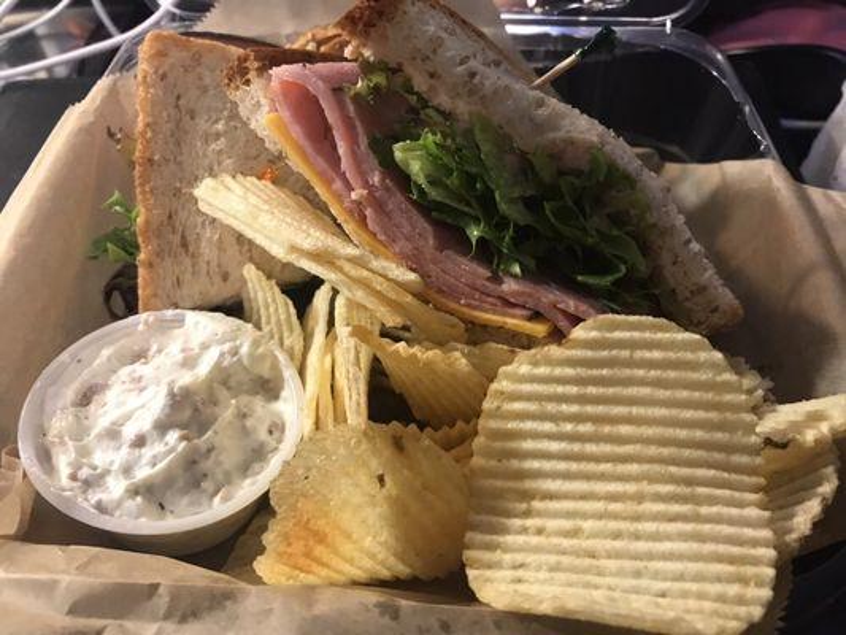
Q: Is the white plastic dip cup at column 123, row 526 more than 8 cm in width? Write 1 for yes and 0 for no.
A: 0
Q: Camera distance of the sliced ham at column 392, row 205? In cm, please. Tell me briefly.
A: Approximately 41.3 cm.
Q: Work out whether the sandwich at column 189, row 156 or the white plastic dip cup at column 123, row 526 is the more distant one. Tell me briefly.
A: The farther one is the sandwich.
